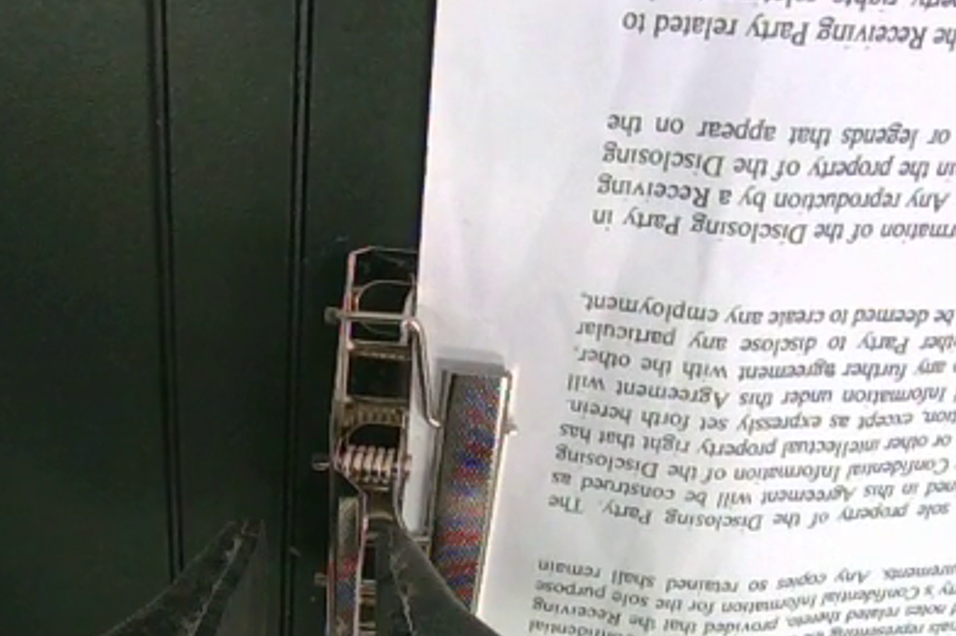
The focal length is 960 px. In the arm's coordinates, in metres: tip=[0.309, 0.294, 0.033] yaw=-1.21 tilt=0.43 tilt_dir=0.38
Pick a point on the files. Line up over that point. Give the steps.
Files: pixel (788, 201)
Where the gripper would land: (321, 529)
Offset right in the image ≈ 0.065 m
Offset up in the image ≈ 0.053 m
Image right, in the arm's axes = (cos(yaw), sin(yaw)) = (cos(-1.21), sin(-1.21)) = (0.353, -0.936)
Image up, in the arm's axes = (-sin(yaw), cos(yaw)) = (0.936, 0.353)
Move = offset right × image right + offset up × image up = 0.065 × (0.353, -0.936) + 0.053 × (0.936, 0.353) = (0.073, -0.042) m
New position = tip + move = (0.309, 0.294) + (0.073, -0.042) = (0.382, 0.252) m
Distance to move = √(0.073² + (-0.042)²) = 0.084 m
Lined up before moving (within 0.02 m)? 0.084 ≥ 0.02, so no
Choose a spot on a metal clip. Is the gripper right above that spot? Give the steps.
Metal clip: pixel (371, 408)
Where the gripper would land: (321, 529)
Offset right in the image ≈ 0.008 m
Offset up in the image ≈ 0.021 m
Image right, in the arm's axes = (cos(yaw), sin(yaw)) = (cos(-1.21), sin(-1.21)) = (0.353, -0.936)
Image up, in the arm's axes = (-sin(yaw), cos(yaw)) = (0.936, 0.353)
Move = offset right × image right + offset up × image up = 0.008 × (0.353, -0.936) + 0.021 × (0.936, 0.353) = (0.022, 0.000) m
New position = tip + move = (0.309, 0.294) + (0.022, 0.000) = (0.331, 0.294) m
Distance to move = √(0.022² + 0.000²) = 0.022 m
Lined up (within 0.02 m)? 0.022 ≥ 0.02, so no
